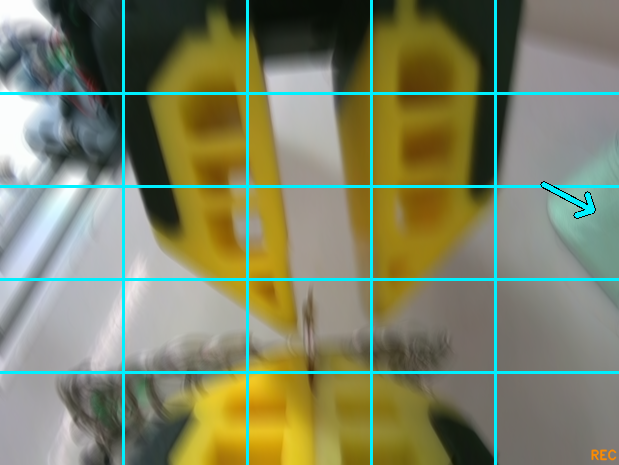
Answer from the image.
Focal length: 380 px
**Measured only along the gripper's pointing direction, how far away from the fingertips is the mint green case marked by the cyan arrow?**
21.1 centimeters

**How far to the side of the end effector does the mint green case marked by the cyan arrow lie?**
Right by 22.5 centimeters

